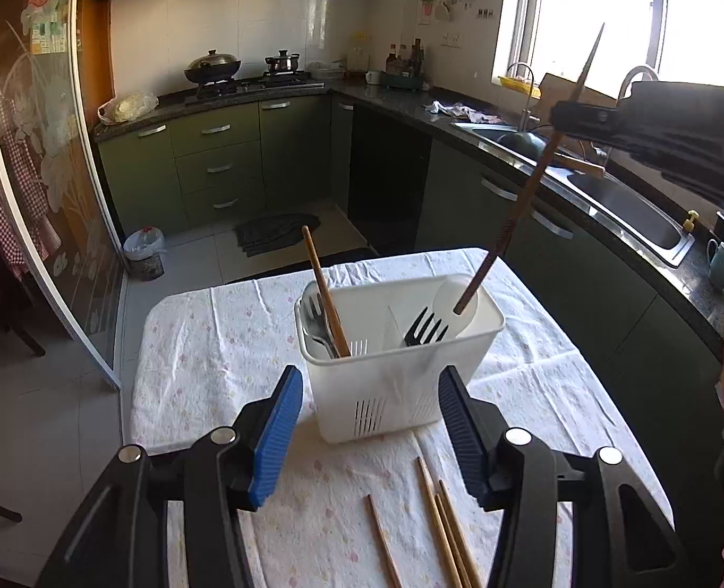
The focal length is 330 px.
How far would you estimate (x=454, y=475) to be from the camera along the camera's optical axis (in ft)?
0.929

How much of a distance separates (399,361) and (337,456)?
153 millimetres

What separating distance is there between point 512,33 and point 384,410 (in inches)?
67.22

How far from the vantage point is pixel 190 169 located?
4.840ft

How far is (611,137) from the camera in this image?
0.370ft

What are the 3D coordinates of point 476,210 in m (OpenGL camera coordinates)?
(0.336, 0.246, -0.904)

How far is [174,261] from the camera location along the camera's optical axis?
1627 mm

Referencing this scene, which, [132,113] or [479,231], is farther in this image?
[132,113]

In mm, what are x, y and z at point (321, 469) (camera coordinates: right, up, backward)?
(-40, -171, -285)

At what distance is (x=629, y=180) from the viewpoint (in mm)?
803

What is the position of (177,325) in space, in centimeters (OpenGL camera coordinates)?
(-25.6, -4.4, -40.2)

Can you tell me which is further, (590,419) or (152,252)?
(152,252)

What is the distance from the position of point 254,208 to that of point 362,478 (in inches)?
71.40

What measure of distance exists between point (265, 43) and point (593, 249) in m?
2.144

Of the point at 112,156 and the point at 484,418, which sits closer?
the point at 484,418

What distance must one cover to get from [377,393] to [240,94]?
169.7 cm

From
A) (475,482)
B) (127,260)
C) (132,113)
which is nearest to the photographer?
(475,482)

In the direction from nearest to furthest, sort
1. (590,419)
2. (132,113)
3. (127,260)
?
(590,419) < (132,113) < (127,260)

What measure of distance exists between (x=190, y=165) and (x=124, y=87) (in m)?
0.853

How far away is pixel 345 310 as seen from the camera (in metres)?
0.251

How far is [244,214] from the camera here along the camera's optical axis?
1819 millimetres

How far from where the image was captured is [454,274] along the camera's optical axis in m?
0.259

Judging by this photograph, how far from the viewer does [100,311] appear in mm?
1055
